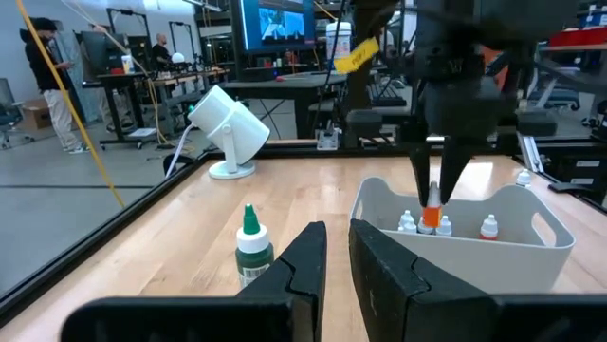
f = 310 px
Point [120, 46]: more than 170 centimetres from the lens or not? Yes
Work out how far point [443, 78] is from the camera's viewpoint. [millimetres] 246 millimetres or so.
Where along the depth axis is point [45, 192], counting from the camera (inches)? Close to 100.0 inches.
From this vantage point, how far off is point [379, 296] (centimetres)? About 7.5 centimetres from the camera.
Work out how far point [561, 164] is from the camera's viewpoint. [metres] The depth is 0.636 metres.
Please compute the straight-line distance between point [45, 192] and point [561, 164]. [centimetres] Roughly 332.0 centimetres in a straight line.
